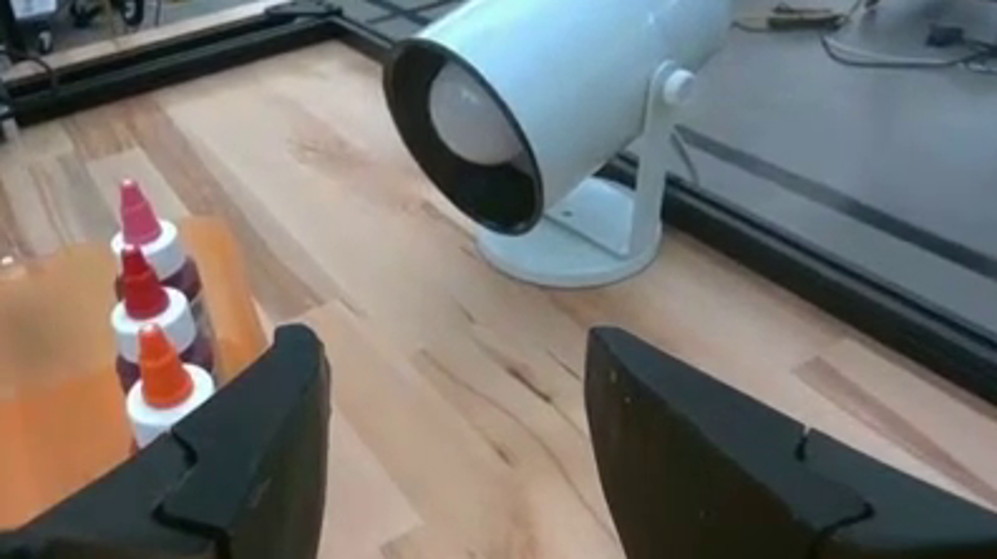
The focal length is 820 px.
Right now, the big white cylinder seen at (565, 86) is 27 centimeters from the gripper tips.
